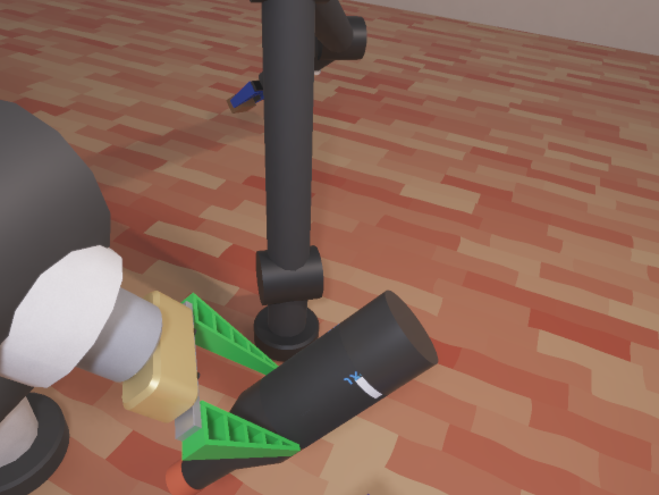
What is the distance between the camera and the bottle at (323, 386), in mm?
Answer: 344
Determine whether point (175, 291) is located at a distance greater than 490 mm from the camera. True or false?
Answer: true
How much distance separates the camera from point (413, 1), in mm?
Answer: 2519
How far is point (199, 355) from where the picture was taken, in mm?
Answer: 767
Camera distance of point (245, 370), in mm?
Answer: 753
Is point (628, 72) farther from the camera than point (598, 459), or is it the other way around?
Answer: point (628, 72)
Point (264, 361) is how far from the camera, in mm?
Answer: 392
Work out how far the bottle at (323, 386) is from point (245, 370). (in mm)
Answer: 435
